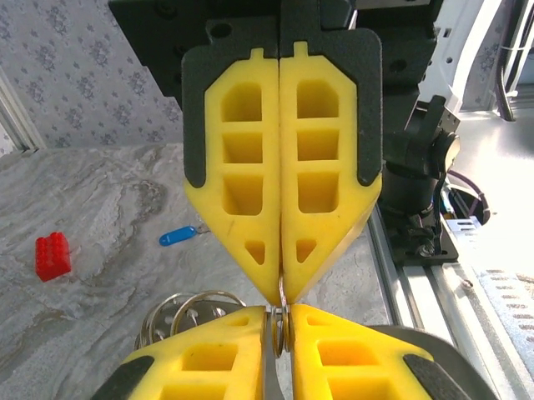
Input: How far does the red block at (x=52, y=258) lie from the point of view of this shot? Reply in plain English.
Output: It's 38.9 cm away.
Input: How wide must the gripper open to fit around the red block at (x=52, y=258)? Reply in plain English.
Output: About 3.8 cm, judging by the image.
